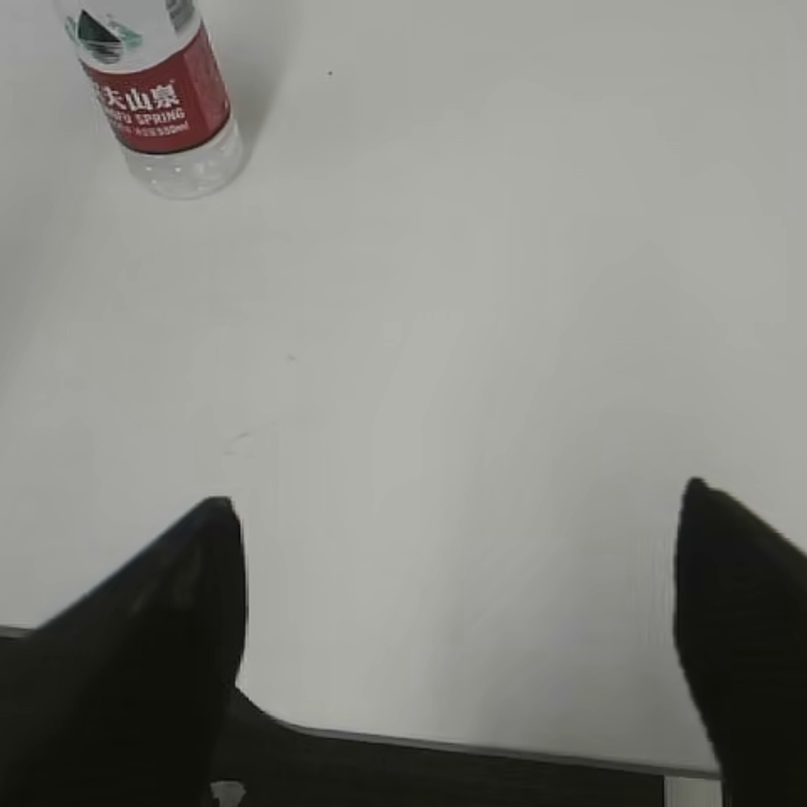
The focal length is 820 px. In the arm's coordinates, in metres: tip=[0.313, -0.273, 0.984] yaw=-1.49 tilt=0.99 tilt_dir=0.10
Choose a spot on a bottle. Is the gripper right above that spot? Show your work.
Bottle: at (148, 59)
Where the gripper would land: (468, 755)
Error right in the image ≈ -0.140 m
Error up in the image ≈ 0.281 m
Image right, in the arm's axes = (cos(yaw), sin(yaw)) = (cos(-1.49), sin(-1.49)) = (0.081, -0.997)
Image up, in the arm's axes = (-sin(yaw), cos(yaw)) = (0.997, 0.081)
Move = error right × image right + error up × image up = -0.140 × (0.081, -0.997) + 0.281 × (0.997, 0.081) = (0.269, 0.162) m
Target = tip + move = (0.313, -0.273) + (0.269, 0.162) = (0.582, -0.111) m
Distance to move = √(0.269² + 0.162²) = 0.314 m
Lined up (within 0.02 m)? 0.314 ≥ 0.02, so no
